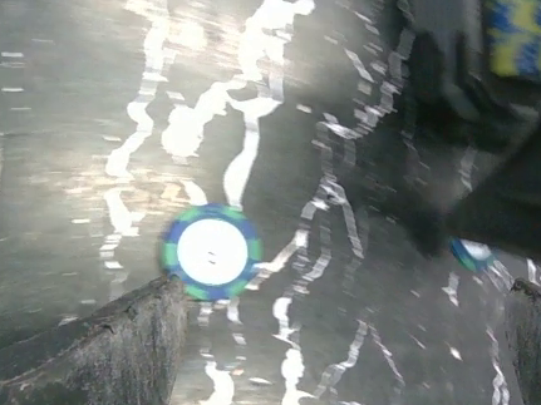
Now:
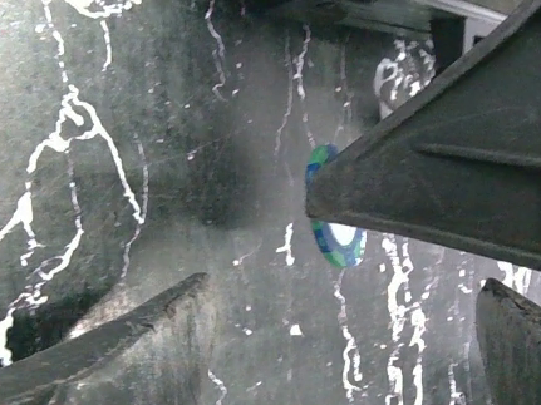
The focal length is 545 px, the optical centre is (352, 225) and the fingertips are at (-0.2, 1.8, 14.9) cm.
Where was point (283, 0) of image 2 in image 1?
[454, 126]
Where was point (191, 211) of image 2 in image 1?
[389, 253]
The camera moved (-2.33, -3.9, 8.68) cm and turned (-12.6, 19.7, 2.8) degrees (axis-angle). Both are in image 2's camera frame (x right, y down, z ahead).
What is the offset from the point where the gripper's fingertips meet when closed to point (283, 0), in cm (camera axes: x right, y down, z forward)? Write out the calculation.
In image 1: (454, 126)
Lens distortion: small
Corrected for the turn = (454, 126) rotated by (12.6, -19.7, -2.8) degrees = (256, -6)
Parallax in x = 256 − 283 = -27 px
Pixels from centre = 256 − 352 = -96 px
Depth = (focal length × move right − pixels from centre × move ahead) ÷ parallax = (545 × (-2.33) − (-96) × 8.68) ÷ (-27) = (-1269.85 − (-833.28)) ÷ (-27) = -436.57 ÷ (-27) = 16.2 cm
Right of the camera = (x − centre x) × depth ÷ focal length = (283 − 352) × 16.2 ÷ 545 = -2.1 cm
Down from the camera = (y − centre y) × depth ÷ focal length = (0 − 225) × 16.2 ÷ 545 = -6.7 cm
Offset = (right, down, depth) − fingertips = (-2.1, -6.7, 16.2) − (-0.2, 1.8, 14.9) = (-1.9, -8.5, 1.3) cm
Between the fingers? no
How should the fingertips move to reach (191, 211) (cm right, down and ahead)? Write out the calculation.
In image 1: (389, 253)
Lens distortion: small
Corrected for the turn = (389, 253) rotated by (12.6, -19.7, -2.8) degrees = (194, 133)
Parallax in y = 133 − 211 = -78 px
Pixels from centre = 133 − 225 = -92 px
Depth = (focal length × move down − pixels from centre × move ahead) ÷ parallax = (545 × (-3.9) − (-92) × 8.68) ÷ (-78) = (-2125.5 − (-798.56)) ÷ (-78) = -1326.94 ÷ (-78) = 17.0 cm
Right of the camera = (x − centre x) × depth ÷ focal length = (191 − 352) × 17.0 ÷ 545 = -5.0 cm
Down from the camera = (y − centre y) × depth ÷ focal length = (211 − 225) × 17.0 ÷ 545 = -0.4 cm
Offset = (right, down, depth) − fingertips = (-5.0, -0.4, 17.0) − (-0.2, 1.8, 14.9) = (-4.8, -2.2, 2.1) cm
Between the fingers? no
